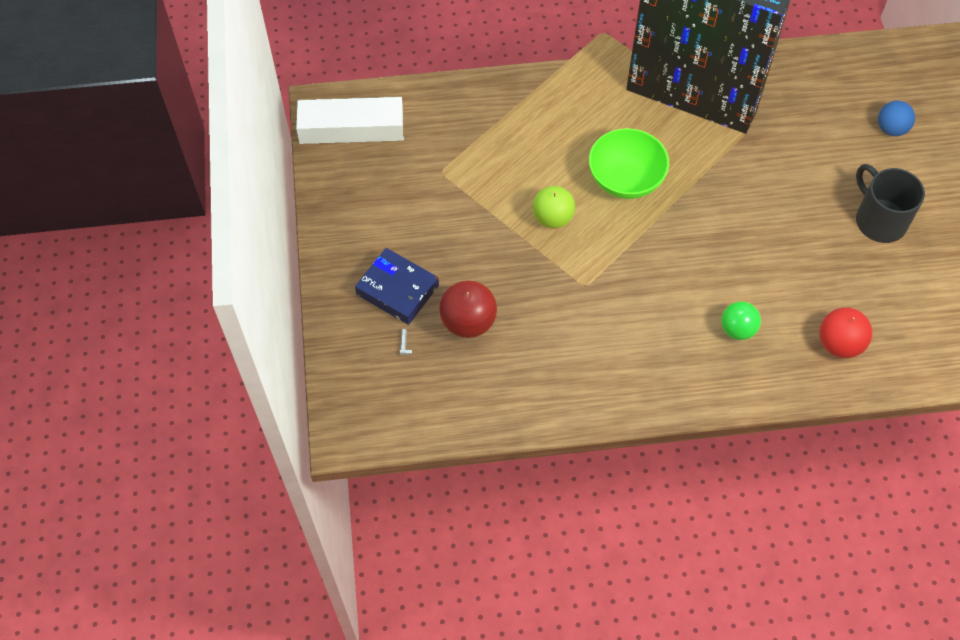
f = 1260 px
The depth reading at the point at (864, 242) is 1.9 m.
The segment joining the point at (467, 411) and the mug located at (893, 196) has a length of 0.7 m.
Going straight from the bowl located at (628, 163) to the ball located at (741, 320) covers 0.3 m.
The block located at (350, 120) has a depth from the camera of 2.0 m.
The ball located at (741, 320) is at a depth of 1.8 m.
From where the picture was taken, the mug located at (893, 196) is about 1.9 m away.
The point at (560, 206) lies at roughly 1.9 m from the camera.
